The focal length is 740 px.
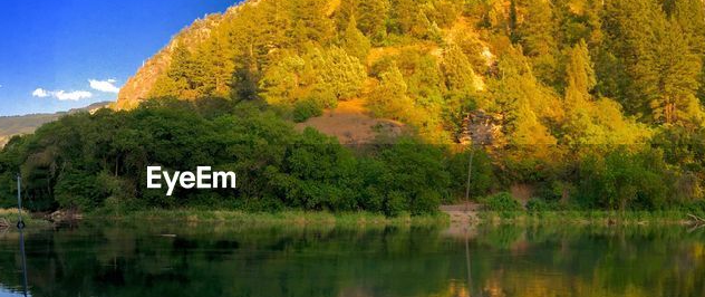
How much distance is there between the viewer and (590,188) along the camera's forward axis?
3163 inches

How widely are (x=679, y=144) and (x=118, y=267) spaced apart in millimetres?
52946

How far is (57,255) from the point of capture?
33739 mm

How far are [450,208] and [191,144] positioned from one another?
88.6ft

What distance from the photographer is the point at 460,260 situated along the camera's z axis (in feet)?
109

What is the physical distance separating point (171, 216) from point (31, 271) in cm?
3804

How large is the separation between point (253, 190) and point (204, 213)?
764cm

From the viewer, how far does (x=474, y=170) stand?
79.8 metres

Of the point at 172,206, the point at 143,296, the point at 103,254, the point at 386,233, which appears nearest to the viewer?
the point at 143,296

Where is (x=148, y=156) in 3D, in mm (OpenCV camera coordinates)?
(-19269, 804, 69420)

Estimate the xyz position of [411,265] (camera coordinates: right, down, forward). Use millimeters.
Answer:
(2453, 4935, 31118)

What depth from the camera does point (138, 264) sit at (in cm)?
3027

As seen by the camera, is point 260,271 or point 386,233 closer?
point 260,271

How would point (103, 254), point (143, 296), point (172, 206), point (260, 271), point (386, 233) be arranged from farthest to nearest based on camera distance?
point (172, 206) > point (386, 233) > point (103, 254) > point (260, 271) > point (143, 296)

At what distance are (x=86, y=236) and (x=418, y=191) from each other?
3568 centimetres

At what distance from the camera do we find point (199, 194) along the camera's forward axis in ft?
231

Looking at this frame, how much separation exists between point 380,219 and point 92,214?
26.4 meters

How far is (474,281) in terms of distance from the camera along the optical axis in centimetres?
2561

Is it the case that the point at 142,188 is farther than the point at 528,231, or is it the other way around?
the point at 142,188

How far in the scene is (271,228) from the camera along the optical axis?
57.0m

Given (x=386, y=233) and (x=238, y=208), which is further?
(x=238, y=208)

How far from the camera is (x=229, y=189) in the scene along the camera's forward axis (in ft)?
235

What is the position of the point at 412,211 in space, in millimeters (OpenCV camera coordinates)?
(5802, 6205, 72436)
